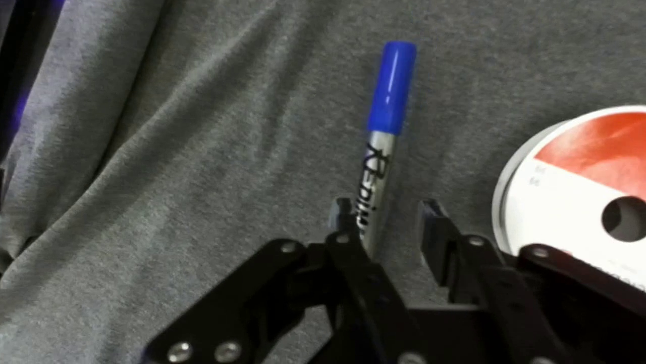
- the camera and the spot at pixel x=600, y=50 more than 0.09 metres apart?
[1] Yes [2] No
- 1
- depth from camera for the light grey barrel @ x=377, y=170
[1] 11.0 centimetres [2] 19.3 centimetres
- 2
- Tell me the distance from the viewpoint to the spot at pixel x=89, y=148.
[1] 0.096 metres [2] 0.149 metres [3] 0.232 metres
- 3
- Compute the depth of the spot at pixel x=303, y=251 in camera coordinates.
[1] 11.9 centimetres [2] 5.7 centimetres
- 1
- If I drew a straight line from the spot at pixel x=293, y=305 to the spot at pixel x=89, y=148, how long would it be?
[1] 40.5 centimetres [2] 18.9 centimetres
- 2
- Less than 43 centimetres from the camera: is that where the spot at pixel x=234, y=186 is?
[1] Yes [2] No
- 1
